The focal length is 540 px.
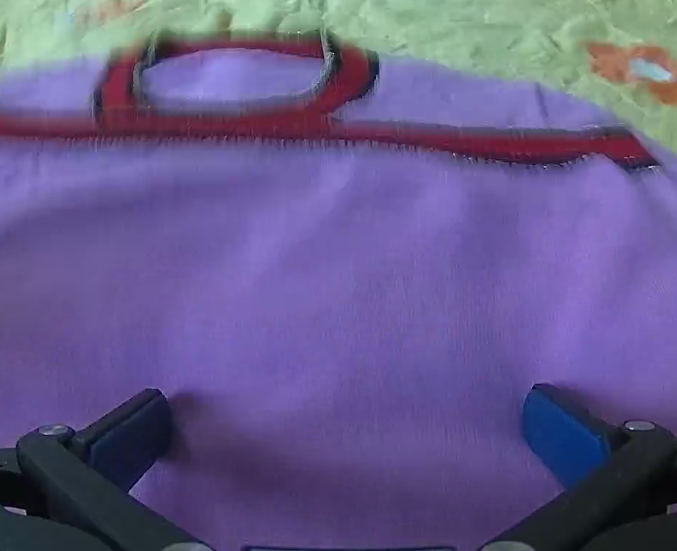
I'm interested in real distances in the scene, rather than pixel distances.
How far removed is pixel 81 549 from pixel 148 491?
0.069 m

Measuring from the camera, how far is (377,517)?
0.375 ft

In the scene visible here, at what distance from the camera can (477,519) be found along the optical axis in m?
0.113

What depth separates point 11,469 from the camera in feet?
0.256

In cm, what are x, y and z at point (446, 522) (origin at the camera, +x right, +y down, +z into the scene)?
(2.4, 5.6, 11.3)

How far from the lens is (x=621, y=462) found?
7.6cm

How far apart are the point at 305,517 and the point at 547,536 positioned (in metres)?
0.068

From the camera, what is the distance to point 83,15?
31.2 cm

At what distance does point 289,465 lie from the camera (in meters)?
0.125

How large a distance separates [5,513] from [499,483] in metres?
0.103

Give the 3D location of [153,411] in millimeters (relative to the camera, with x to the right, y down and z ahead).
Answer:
(-42, 31, 118)

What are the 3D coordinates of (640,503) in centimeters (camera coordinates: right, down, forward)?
(4.7, 3.6, 7.0)

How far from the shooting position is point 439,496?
117 mm

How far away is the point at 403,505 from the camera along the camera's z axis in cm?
11.6

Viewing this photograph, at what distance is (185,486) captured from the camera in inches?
4.70
